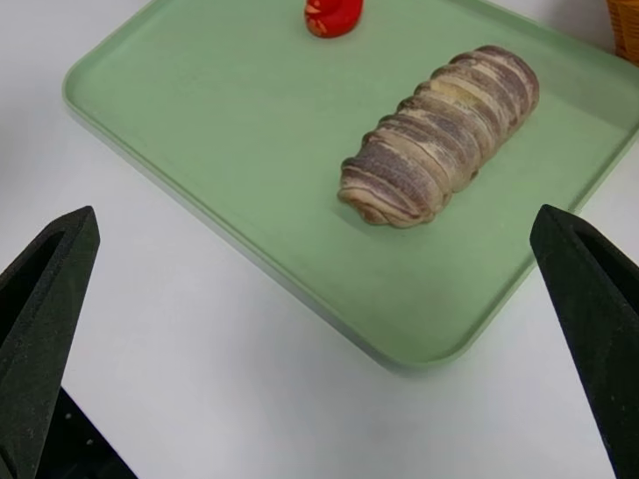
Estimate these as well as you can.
<question>When you look at this picture and think about how far things are from the camera, which would you say is nearer, the striped croissant-like bread located at (424, 151) or the bare green tray located at (237, 102)?</question>
<answer>The striped croissant-like bread.</answer>
<question>Would the striped croissant-like bread located at (424, 151) go between two walls 0.03 m apart?</question>
<answer>No.</answer>
<question>What's the span of the striped croissant-like bread located at (424, 151) along its longest direction? Report lengths in metres.</question>
<answer>0.147 m.</answer>
